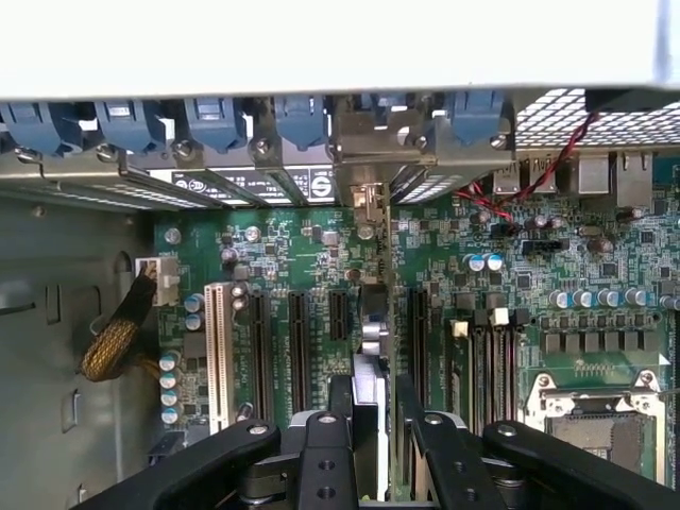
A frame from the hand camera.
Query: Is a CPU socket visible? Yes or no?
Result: yes
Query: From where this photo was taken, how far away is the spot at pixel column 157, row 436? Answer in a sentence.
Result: I'd say 8.7 in.
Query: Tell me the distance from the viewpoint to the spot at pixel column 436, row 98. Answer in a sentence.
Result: The camera is 4.0 in from the spot at pixel column 436, row 98.
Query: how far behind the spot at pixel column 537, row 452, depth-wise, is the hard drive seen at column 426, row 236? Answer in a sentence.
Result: I can't find the hard drive in this picture.
